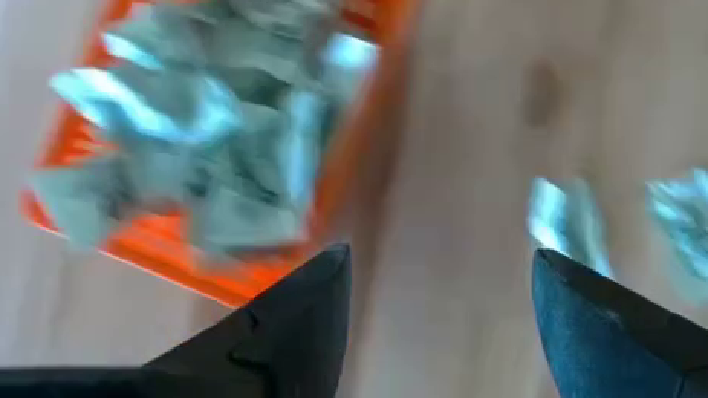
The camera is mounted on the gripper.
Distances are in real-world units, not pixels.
<question>distance between the spot at pixel (x=25, y=351) and the spot at pixel (x=665, y=303)? Tell me briefly.</question>
<answer>Around 0.322 m, point to point.</answer>
<question>Which is at less depth: the spot at pixel (x=641, y=210) or the spot at pixel (x=272, y=290)? Answer in a sentence.</question>
<answer>The spot at pixel (x=272, y=290) is closer to the camera.</answer>
<question>which one closer to camera, the spot at pixel (x=48, y=187) or the spot at pixel (x=624, y=69)? Answer in a sentence.</question>
<answer>Pretty sure it's the spot at pixel (x=48, y=187).</answer>
